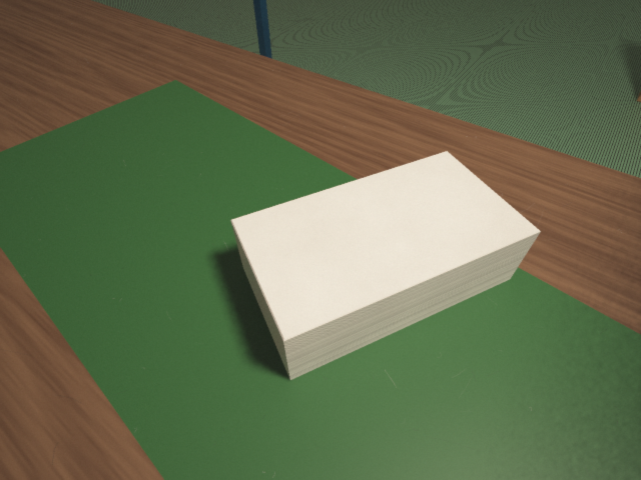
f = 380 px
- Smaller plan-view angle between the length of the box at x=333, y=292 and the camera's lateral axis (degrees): 25
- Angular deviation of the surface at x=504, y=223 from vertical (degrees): 90
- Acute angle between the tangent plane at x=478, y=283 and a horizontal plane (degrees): 90
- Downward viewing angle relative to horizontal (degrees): 49
